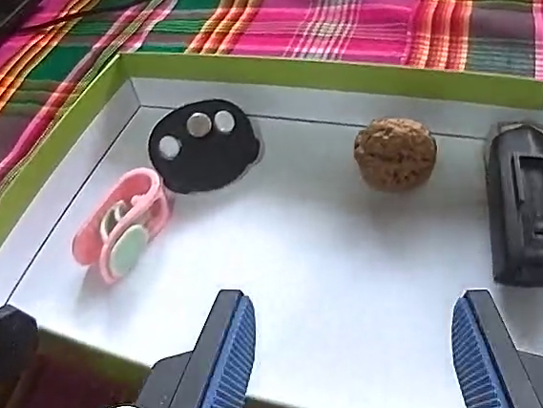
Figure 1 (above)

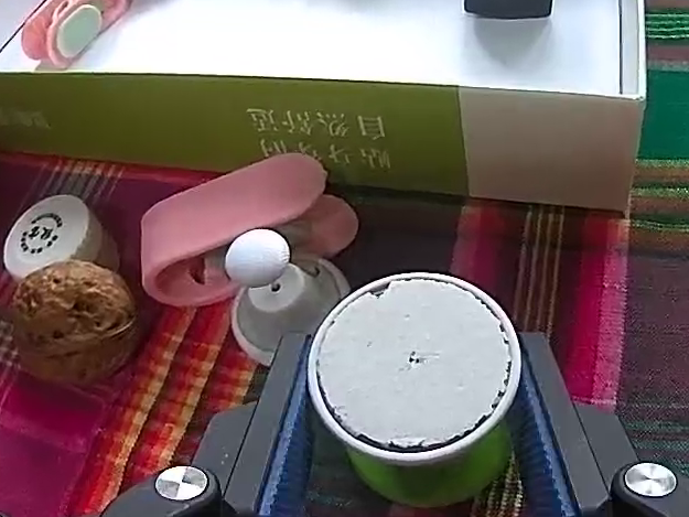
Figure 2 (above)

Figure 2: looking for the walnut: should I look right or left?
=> Left.
